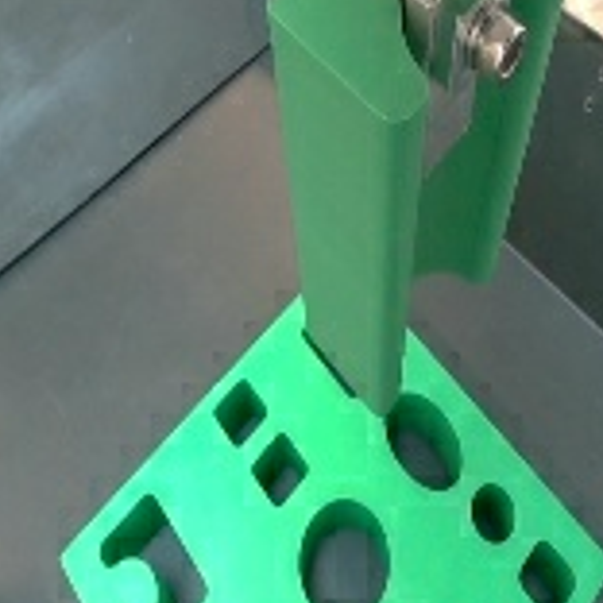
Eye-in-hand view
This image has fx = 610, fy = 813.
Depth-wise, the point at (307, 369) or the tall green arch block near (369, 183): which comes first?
the tall green arch block near (369, 183)

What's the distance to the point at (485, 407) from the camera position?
roughly 0.433 m

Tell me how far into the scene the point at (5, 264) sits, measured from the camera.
roughly 0.504 m

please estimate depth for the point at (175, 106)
roughly 0.551 m

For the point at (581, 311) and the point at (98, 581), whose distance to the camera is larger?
the point at (581, 311)

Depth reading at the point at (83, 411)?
roughly 0.458 m

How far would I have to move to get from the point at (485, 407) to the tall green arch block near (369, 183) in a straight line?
roughly 0.346 m

